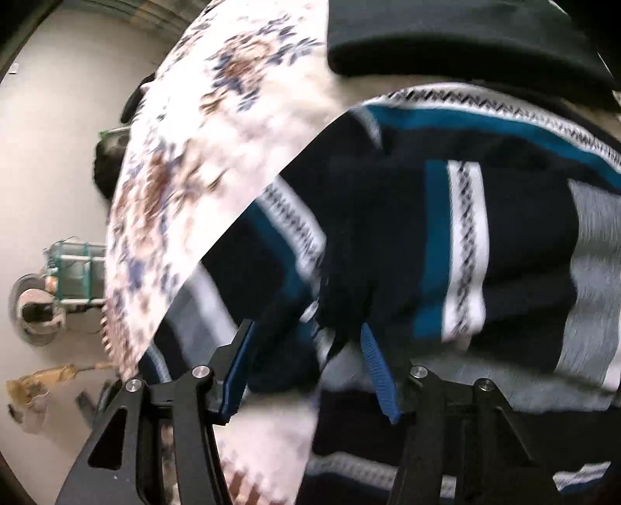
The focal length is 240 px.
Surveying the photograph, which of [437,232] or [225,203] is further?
[225,203]

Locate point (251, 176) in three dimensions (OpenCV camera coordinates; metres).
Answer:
(-0.066, -0.091, 0.245)

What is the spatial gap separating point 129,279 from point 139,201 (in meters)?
0.17

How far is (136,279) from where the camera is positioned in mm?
376

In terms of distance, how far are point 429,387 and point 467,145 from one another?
145 millimetres

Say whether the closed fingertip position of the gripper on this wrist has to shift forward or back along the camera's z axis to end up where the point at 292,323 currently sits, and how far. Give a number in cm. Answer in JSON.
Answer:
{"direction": "forward", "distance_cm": 4.1}

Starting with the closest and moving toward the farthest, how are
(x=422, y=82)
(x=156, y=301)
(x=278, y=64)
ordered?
(x=422, y=82)
(x=278, y=64)
(x=156, y=301)

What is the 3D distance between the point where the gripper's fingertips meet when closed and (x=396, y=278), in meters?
0.06

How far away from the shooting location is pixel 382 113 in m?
0.15

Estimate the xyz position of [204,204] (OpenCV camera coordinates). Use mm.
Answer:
(-137, -70, 278)

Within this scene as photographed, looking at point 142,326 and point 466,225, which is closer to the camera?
point 466,225

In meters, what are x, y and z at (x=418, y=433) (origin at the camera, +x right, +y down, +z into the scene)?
(0.028, 0.045, 0.045)

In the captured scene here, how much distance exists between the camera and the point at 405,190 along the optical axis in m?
0.13

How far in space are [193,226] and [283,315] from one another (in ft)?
0.65

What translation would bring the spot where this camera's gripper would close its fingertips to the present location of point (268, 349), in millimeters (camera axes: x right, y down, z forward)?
(-34, 32, 40)

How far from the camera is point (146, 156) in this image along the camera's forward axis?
413mm

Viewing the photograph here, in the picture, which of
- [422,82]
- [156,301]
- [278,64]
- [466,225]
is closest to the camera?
[466,225]

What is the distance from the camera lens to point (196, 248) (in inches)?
11.02

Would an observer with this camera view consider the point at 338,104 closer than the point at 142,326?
Yes

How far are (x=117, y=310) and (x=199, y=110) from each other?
514mm

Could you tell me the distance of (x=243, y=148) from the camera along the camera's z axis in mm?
255

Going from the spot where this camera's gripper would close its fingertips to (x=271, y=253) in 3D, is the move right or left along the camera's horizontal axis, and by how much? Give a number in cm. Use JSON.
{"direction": "left", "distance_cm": 3.2}

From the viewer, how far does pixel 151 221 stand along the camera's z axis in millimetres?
353

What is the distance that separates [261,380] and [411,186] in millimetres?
178

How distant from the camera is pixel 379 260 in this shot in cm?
13.9

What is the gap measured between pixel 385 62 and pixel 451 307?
23.1cm

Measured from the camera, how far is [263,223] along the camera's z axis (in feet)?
0.61
